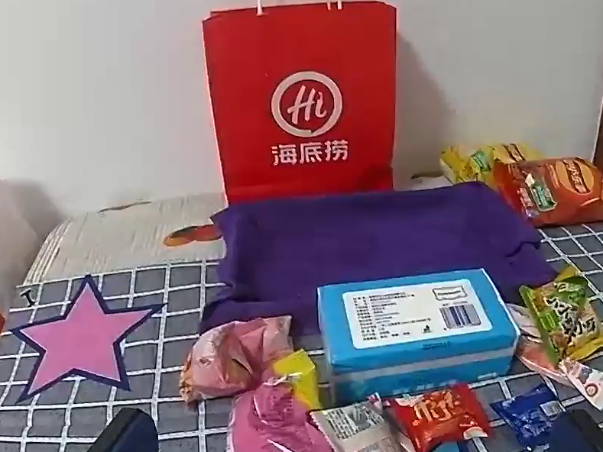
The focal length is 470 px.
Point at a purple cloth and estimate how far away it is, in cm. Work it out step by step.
Location: (296, 246)
Endpoints: (218, 271), (538, 245)
Apparent size = √((538 - 218)² + (271 - 245)²) = 321 px
Physical size ≈ 35.0 cm
Distance = focal length × physical size / apparent size = 470 × 35.0 / 321 = 51.2 cm
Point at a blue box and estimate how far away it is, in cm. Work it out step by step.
Location: (411, 332)
Endpoints: (324, 345), (510, 318)
Apparent size = √((510 - 324)² + (345 - 318)²) = 188 px
Physical size ≈ 15.5 cm
Distance = focal length × physical size / apparent size = 470 × 15.5 / 188 = 38.8 cm
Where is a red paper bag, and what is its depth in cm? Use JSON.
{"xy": [306, 77], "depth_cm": 51.3}
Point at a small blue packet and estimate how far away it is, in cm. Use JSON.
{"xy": [530, 411], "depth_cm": 34.6}
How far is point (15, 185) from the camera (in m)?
0.590
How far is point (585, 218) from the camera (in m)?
0.603
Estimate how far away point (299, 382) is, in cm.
31.7
